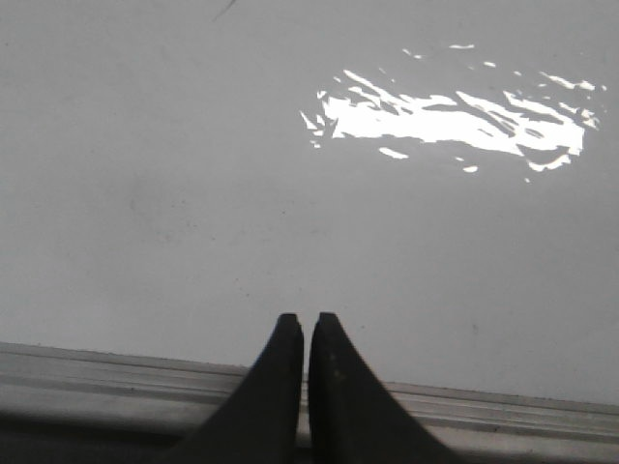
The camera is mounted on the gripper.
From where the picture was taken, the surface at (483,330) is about 6.1 inches away.
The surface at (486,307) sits 6.2 inches from the camera.
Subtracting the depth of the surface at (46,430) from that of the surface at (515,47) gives 1.5 inches.
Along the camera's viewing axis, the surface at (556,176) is 6.5 inches out.
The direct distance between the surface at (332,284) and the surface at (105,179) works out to 3.2 inches.
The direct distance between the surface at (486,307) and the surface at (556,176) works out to 2.1 inches.
